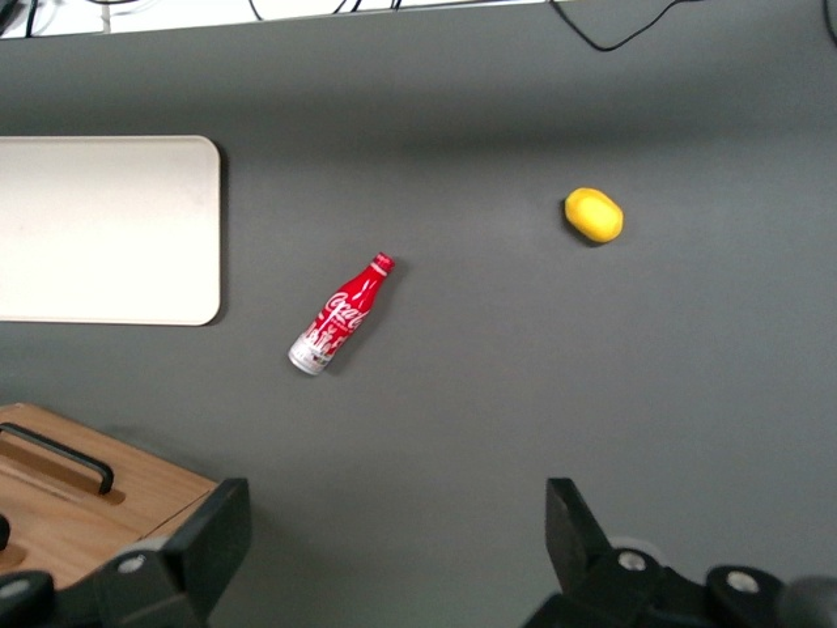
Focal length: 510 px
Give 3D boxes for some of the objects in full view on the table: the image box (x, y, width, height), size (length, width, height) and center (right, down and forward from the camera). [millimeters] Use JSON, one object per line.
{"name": "yellow lemon", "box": [565, 188, 59, 55], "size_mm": [77, 54, 37], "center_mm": [227, -130, 657]}
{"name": "red coca-cola bottle", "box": [288, 253, 107, 122], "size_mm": [191, 50, 41], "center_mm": [-99, 0, 687]}

